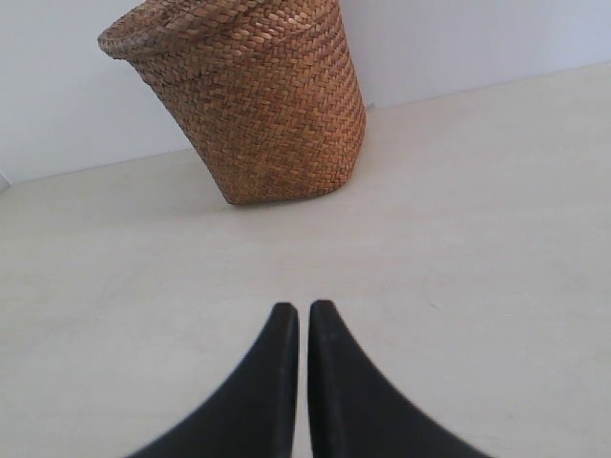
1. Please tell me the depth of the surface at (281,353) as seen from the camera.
Its depth is about 89 mm.
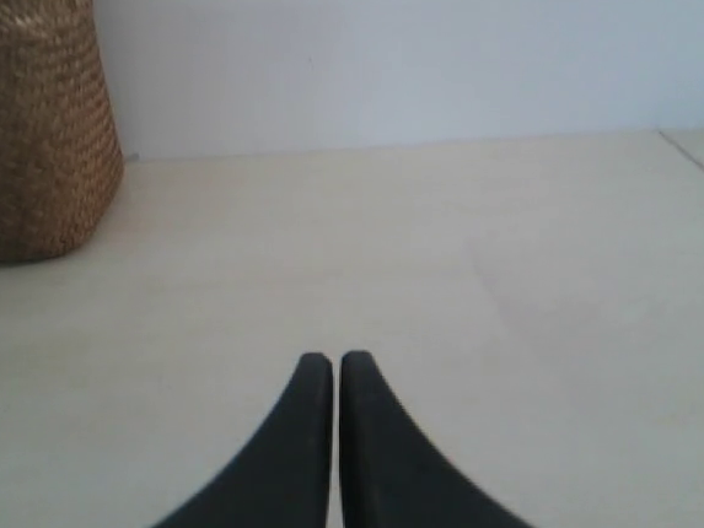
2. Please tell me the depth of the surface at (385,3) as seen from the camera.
Its depth is about 597 mm.
